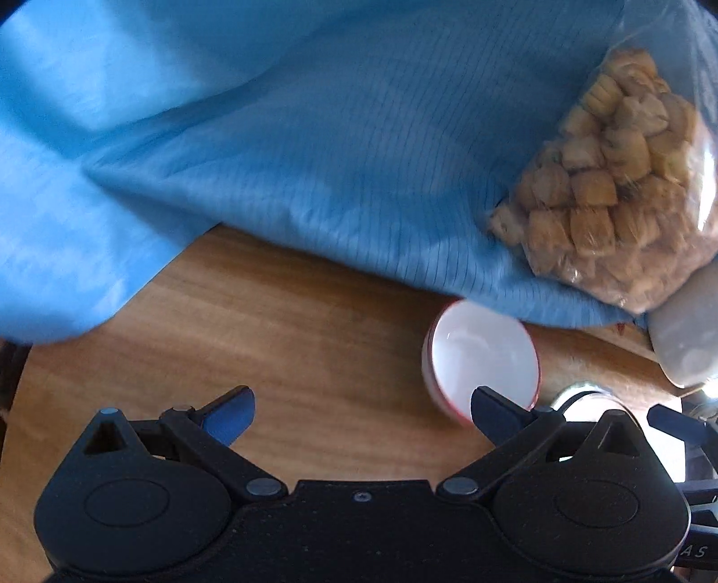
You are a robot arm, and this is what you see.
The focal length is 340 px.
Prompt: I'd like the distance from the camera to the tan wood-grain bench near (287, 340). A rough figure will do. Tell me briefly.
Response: 0.21m, roughly.

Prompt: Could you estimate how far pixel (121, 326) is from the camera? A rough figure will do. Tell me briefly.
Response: That's 0.17m.

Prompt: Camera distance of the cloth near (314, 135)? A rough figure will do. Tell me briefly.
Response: 0.17m or so.

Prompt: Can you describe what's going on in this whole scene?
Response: A black two-fingered gripper is over a wood-grain surface, with a large blue cloth spread across the far side. A clear plastic bag of light brown cube-shaped pieces rests on the cloth at the right. Below it is a white bowl with a red rim, with a few other items partly visible at the right edge.

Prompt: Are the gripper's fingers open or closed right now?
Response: Open

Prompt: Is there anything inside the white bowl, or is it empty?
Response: It looks empty.

